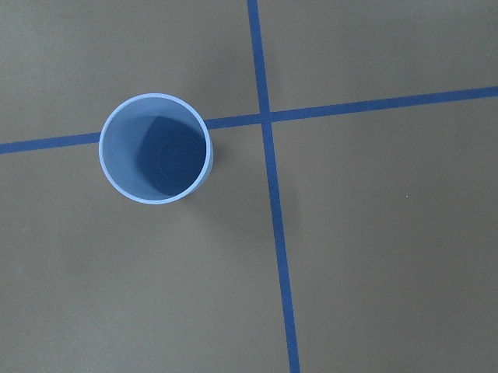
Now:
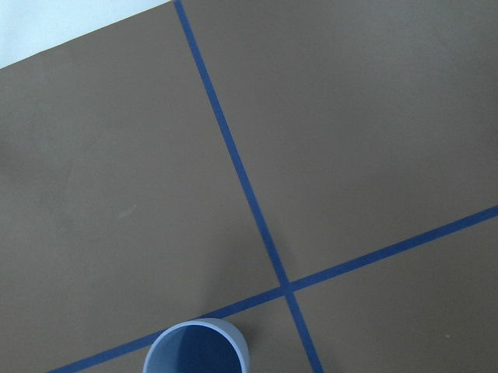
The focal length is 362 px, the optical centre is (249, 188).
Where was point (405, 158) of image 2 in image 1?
[427, 11]
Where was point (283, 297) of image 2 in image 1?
[259, 124]
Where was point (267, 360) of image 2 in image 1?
[228, 180]
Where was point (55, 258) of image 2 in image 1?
[18, 26]
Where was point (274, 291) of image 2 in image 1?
[251, 116]
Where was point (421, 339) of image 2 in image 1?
[382, 193]
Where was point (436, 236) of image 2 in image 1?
[431, 101]
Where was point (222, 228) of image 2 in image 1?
[212, 37]
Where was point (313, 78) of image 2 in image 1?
out of view
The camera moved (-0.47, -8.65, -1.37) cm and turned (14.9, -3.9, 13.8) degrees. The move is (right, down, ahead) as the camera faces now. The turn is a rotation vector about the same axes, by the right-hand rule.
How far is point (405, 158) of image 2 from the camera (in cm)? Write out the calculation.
Match in image 1: (427, 11)
Lens distortion: small
Corrected for the turn = (427, 11) rotated by (-14.9, 3.9, -13.8) degrees = (405, 76)
Shift in y = 76 − 158 = -82 px
Pixels from centre = 76 − 188 = -112 px
Depth = (focal length × move down − pixels from centre × move ahead) ÷ shift = (362 × (-8.65) − (-112) × (-1.37)) ÷ (-82) = (-3131.3 − 153.44) ÷ (-82) = -3284.74 ÷ (-82) = 40.1 cm
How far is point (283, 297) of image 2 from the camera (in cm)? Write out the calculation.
Match in image 1: (259, 124)
Lens distortion: small
Corrected for the turn = (259, 124) rotated by (-14.9, 3.9, -13.8) degrees = (279, 214)
Shift in y = 214 − 297 = -83 px
Pixels from centre = 214 − 188 = 26 px
Depth = (focal length × move down − pixels from centre × move ahead) ÷ shift = (362 × (-8.65) − 26 × (-1.37)) ÷ (-83) = (-3131.3 − (-35.62)) ÷ (-83) = -3095.68 ÷ (-83) = 37.3 cm
